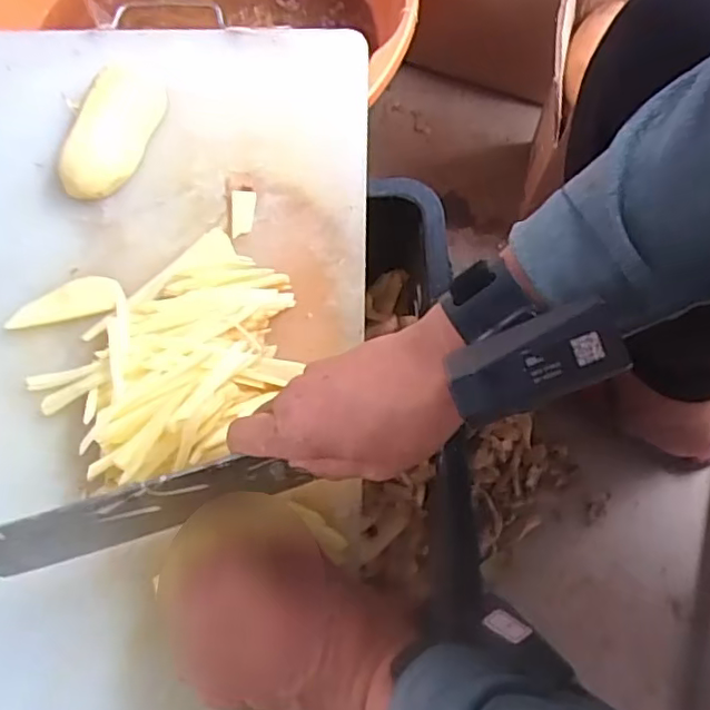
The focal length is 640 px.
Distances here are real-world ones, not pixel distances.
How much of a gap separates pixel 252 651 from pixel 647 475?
48.0cm

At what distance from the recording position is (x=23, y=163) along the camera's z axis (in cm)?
52.1

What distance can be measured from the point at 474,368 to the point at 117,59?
1.452 feet

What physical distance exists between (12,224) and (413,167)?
48.6 cm

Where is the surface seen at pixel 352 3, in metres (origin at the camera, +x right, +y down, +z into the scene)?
(-0.003, -0.421, 0.769)

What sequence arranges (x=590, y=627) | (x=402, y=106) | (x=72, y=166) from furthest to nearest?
(x=402, y=106) > (x=590, y=627) > (x=72, y=166)

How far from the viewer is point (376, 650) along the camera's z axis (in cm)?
33.8

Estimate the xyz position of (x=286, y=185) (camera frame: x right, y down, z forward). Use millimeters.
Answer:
(-53, -130, 493)

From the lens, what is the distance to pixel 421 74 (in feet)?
2.747

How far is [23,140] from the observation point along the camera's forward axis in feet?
1.717

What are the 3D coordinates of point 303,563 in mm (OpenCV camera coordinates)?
(-30, 121, 373)

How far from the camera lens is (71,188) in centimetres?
48.2

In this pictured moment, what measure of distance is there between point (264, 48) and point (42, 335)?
0.956 feet

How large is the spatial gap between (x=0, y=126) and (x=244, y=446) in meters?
0.385

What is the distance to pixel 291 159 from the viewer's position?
50.1 centimetres

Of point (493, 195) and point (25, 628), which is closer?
point (25, 628)

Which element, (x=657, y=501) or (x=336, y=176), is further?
(x=657, y=501)

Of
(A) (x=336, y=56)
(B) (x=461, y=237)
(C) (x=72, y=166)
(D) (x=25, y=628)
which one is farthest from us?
(B) (x=461, y=237)

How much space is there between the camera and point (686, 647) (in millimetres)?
612

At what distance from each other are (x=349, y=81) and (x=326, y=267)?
0.168m

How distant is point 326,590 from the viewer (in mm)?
359

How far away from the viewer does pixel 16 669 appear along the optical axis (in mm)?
391

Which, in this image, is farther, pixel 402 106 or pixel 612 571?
pixel 402 106
